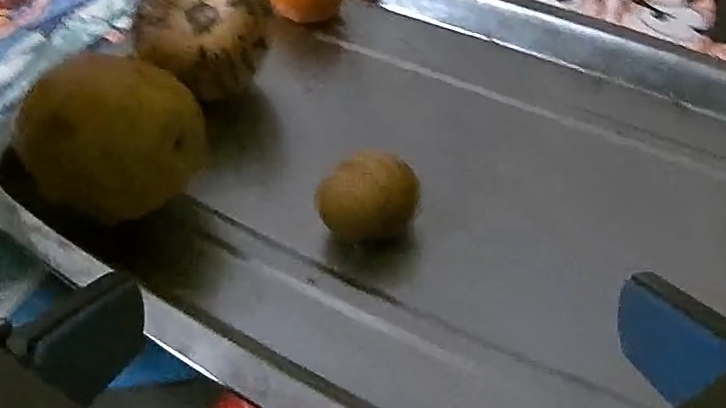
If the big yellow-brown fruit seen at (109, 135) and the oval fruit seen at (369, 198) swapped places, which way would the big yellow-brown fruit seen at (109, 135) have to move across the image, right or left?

right

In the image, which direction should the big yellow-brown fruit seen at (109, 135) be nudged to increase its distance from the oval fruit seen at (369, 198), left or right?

left

